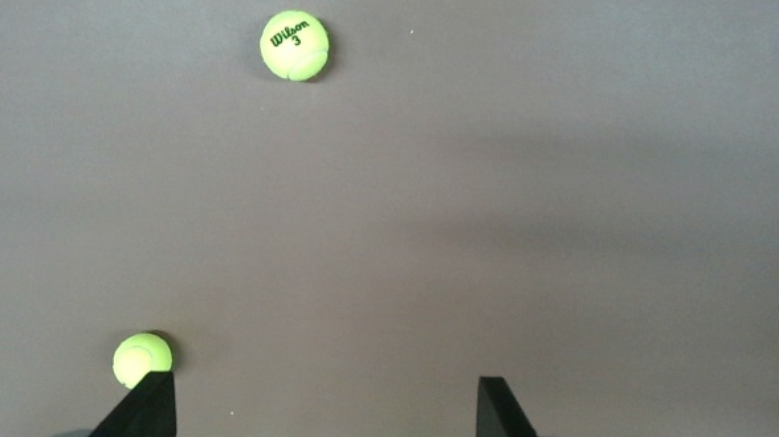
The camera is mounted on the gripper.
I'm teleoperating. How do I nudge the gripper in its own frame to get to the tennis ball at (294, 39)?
Left by 2.1 inches; up by 7.8 inches; forward by 13.7 inches.

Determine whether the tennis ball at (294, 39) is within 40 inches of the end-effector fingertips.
Yes.

